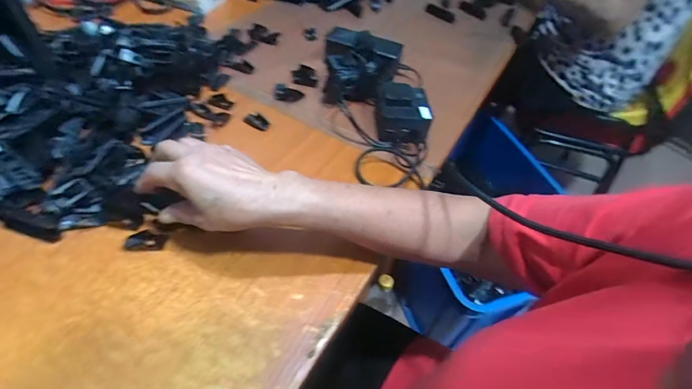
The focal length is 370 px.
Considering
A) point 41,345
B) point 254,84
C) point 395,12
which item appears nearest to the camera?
point 41,345

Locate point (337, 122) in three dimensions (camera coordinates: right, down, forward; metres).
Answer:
(-0.013, -0.107, 0.548)

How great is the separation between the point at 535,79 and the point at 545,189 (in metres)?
0.369

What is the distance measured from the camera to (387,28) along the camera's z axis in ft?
2.812

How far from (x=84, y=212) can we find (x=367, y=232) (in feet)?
1.024

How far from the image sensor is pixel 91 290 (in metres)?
0.356

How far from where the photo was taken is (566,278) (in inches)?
10.64

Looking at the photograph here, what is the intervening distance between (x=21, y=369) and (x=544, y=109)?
3.739 ft

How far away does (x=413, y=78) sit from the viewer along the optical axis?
655mm

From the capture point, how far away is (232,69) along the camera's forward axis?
61.2 cm

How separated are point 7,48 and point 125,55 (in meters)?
0.128

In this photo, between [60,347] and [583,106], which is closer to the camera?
[60,347]

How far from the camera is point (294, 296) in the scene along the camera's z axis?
367mm

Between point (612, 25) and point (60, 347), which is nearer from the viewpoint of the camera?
point (60, 347)

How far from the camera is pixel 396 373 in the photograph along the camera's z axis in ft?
1.593

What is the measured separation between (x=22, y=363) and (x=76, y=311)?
5.2 centimetres

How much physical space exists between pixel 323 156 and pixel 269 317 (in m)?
0.238

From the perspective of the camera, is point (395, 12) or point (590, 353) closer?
point (590, 353)

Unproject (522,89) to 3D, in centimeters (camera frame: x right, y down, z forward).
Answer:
(47.6, -28.3, 98.7)

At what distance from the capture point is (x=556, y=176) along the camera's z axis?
115.8cm

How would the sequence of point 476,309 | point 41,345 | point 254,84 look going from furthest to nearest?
point 476,309, point 254,84, point 41,345

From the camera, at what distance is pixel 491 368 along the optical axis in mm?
263

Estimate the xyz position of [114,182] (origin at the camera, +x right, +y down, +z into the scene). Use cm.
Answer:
(-27.1, -1.4, 42.9)
